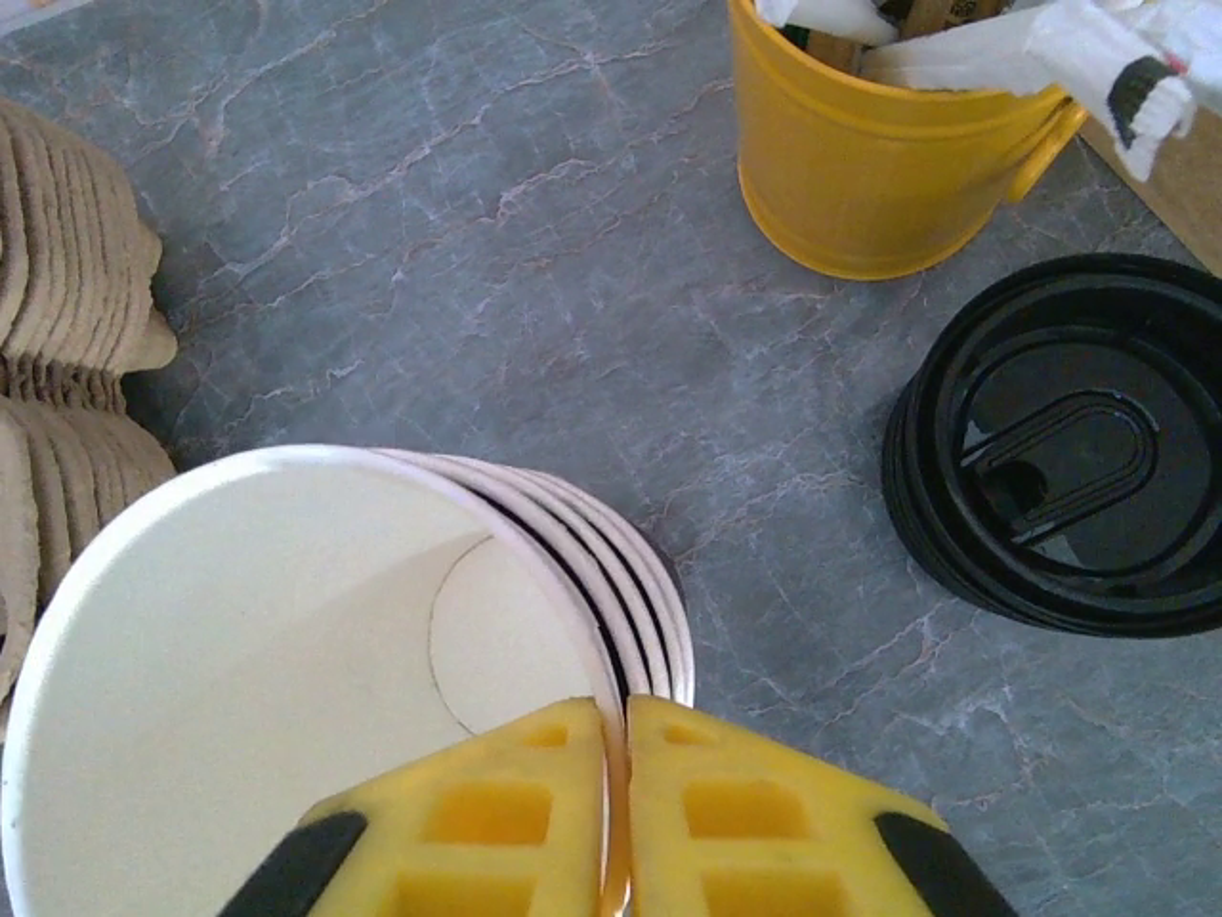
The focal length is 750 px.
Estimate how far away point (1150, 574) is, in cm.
17.5
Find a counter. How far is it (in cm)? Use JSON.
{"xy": [478, 232], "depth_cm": 29.0}
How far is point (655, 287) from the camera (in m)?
0.275
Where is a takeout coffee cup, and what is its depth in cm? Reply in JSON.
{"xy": [268, 650], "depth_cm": 13.4}
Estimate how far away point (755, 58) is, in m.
0.173
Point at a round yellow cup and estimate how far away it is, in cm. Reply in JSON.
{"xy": [879, 161], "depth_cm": 17.9}
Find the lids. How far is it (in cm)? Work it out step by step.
Location: (1060, 469)
Edges: (1051, 260), (1051, 627)
Size in pixels = 627 - 260 = 367 px
True size: about 8.7 cm
Distance from the camera = focal length * true size / size in pixels = 750 * 8.7 / 367 = 17.8 cm
